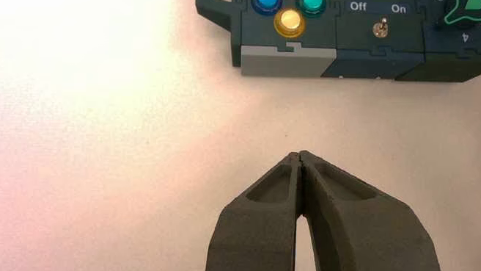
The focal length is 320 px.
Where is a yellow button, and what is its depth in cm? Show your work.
Location: (289, 17)
Edges: (274, 23), (304, 23)
Span in the image = 304 - 274 = 30 px
Real span ~ 3.1 cm
Depth = focal length * real span / span in the image = 320 * 3.1 / 30 = 33.1 cm
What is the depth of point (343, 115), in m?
0.411
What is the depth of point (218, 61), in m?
0.404
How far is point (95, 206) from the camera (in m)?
0.359
